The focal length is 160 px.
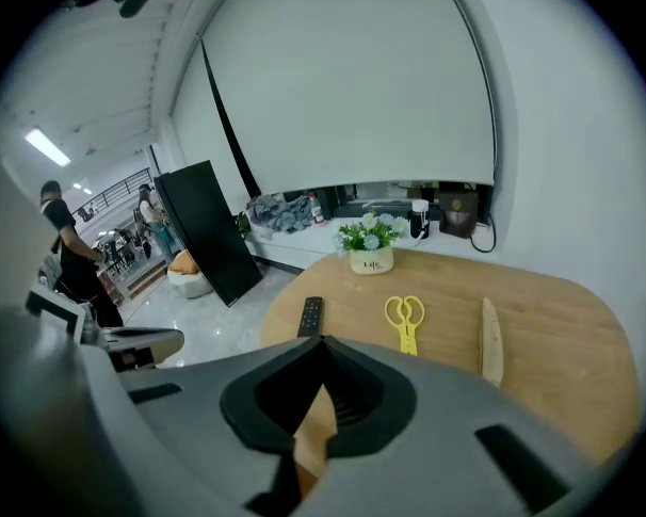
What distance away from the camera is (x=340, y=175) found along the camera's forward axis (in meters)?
0.808

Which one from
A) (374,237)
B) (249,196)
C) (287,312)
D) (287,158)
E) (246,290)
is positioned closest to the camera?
(374,237)

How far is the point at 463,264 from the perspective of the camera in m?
0.361

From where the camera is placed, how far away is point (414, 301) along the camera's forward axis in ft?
1.058

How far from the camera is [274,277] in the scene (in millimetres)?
1375

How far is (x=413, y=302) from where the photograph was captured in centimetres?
32.1

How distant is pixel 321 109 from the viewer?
0.627 meters

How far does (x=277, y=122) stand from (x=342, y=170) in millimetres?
578

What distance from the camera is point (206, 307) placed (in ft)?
4.020

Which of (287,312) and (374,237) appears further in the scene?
(287,312)

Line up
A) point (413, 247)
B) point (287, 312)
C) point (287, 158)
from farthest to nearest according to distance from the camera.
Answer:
point (287, 158)
point (413, 247)
point (287, 312)

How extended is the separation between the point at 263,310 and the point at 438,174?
4.066 ft

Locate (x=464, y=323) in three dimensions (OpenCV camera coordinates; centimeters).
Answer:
(27.4, 12.6, 23.9)

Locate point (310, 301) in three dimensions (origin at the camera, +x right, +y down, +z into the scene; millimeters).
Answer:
(-30, 105, 385)

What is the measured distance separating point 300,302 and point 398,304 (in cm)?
24.2

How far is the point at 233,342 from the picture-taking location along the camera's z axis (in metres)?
0.859

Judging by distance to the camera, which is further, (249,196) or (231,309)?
(249,196)

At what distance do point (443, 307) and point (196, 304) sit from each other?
182.8 cm

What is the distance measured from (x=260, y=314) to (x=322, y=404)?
94.2cm

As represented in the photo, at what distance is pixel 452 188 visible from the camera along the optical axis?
54.2 cm

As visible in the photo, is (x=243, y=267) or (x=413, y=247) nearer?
(x=413, y=247)

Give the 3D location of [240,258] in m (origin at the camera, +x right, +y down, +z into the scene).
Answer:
(-0.663, 0.000, 1.204)

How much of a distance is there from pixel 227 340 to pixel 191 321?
56.2 cm
